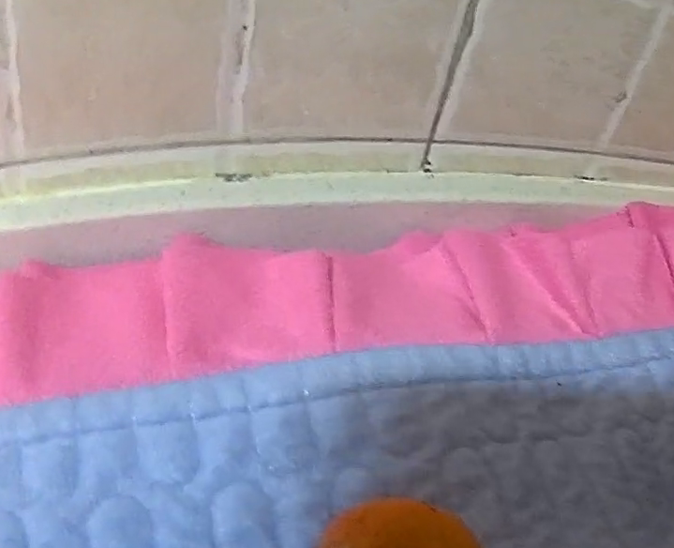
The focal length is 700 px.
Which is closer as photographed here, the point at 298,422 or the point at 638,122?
the point at 298,422

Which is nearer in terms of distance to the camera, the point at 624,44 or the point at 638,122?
the point at 624,44

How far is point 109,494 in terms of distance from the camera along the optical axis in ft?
0.531

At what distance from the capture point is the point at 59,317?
0.641 ft

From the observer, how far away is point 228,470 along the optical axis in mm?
172

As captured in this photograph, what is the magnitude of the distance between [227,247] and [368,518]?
10.9cm

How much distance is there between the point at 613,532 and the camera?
0.588 ft

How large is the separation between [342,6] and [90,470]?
155 millimetres

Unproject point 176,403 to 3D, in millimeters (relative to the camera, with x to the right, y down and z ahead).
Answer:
(-43, 33, 182)

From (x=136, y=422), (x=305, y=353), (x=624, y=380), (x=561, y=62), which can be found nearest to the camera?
(x=136, y=422)

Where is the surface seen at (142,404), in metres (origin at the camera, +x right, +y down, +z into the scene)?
(-0.053, 0.033, 0.180)

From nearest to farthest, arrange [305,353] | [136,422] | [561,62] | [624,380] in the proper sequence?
[136,422] → [305,353] → [624,380] → [561,62]

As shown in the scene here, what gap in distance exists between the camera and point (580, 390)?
216 mm

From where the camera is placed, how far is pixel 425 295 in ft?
0.752

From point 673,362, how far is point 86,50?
228 mm

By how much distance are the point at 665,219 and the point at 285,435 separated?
194mm

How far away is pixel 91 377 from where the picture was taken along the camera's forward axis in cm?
18.4

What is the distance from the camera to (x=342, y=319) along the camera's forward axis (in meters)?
0.209

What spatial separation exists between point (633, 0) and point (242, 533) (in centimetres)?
22.3

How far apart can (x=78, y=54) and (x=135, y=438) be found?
4.66 inches

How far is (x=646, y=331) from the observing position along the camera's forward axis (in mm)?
241

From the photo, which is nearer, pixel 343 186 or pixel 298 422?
pixel 298 422

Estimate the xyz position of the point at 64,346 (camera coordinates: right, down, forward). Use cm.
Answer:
(-7.8, 1.7, 18.9)
